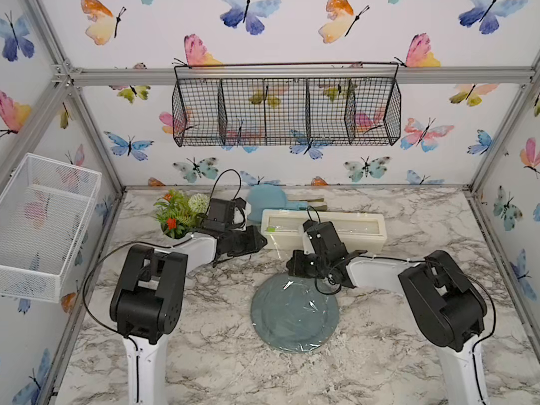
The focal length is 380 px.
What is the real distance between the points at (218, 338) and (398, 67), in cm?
79.9
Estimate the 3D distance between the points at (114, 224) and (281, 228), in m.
0.544
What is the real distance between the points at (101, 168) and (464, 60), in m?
1.067
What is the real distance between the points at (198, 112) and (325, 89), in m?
0.344
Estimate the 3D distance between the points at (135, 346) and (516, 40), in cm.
107.2
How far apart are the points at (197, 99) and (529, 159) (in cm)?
90.3
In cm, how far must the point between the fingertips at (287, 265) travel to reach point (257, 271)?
8.4
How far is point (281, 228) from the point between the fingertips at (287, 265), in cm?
10.2
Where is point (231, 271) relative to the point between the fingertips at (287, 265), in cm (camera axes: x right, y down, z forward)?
-15.2, 1.7, 0.7
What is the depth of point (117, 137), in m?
1.120
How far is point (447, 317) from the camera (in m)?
0.558
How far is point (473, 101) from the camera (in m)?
1.035
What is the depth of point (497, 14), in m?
0.862
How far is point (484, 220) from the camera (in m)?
1.211
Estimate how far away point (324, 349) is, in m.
0.890
